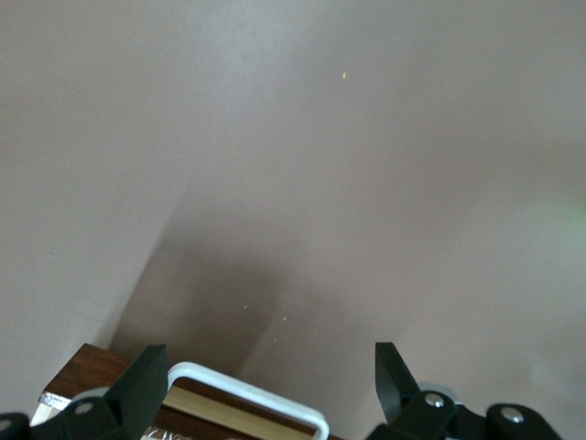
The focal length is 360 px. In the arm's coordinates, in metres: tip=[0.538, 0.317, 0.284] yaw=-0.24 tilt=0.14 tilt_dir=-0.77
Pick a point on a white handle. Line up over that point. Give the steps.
White handle: pixel (189, 370)
Spot straight below the gripper: (256, 227)
Offset right in the image: about -0.064 m
Offset up in the image: about -0.095 m
Image right, in the arm's axes = (cos(yaw), sin(yaw)) = (cos(-0.24), sin(-0.24)) = (0.971, -0.238)
Image up, in the arm's axes = (-sin(yaw), cos(yaw)) = (0.238, 0.971)
Move = offset right * image right + offset up * image up = -0.064 * (0.971, -0.238) + (-0.095) * (0.238, 0.971) = (-0.085, -0.077) m
Goal = tip + move = (0.538, 0.317) + (-0.085, -0.077) = (0.453, 0.240) m
Length of the move = sqrt((-0.085)^2 + (-0.077)^2) = 0.115 m
Lined up before the move (within 0.02 m)? 0.115 >= 0.02, so no
